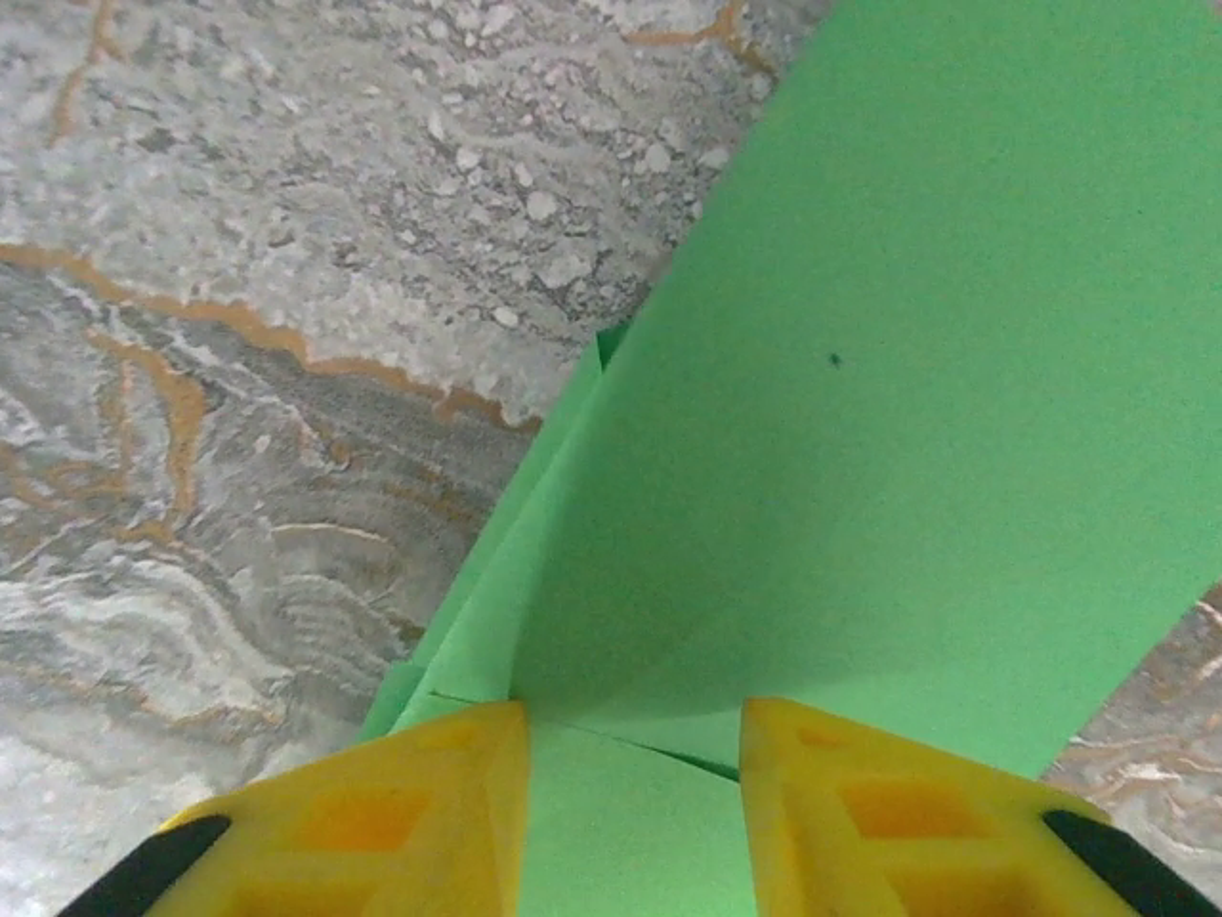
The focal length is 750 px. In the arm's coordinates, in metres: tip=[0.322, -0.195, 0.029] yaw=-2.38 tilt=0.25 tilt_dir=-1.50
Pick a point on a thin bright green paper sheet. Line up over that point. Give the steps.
Thin bright green paper sheet: pixel (884, 476)
Spot straight below the gripper: (626, 722)
Gap right in the picture ~ 0.032 m
Gap up in the picture ~ 0.032 m
Picture right, in the arm's axes = (cos(yaw), sin(yaw)) = (cos(-2.38), sin(-2.38)) = (-0.724, -0.690)
Picture up, in the arm's axes = (-sin(yaw), cos(yaw)) = (0.690, -0.724)
Move = gap right * picture right + gap up * picture up = 0.032 * (-0.724, -0.690) + 0.032 * (0.690, -0.724) = (-0.001, -0.045) m
Goal = tip + move = (0.322, -0.195) + (-0.001, -0.045) = (0.321, -0.240) m
Length of the move = sqrt((-0.001)**2 + (-0.045)**2) = 0.045 m
Lined up to begin with (within 0.02 m)? 0.045 >= 0.02, so no
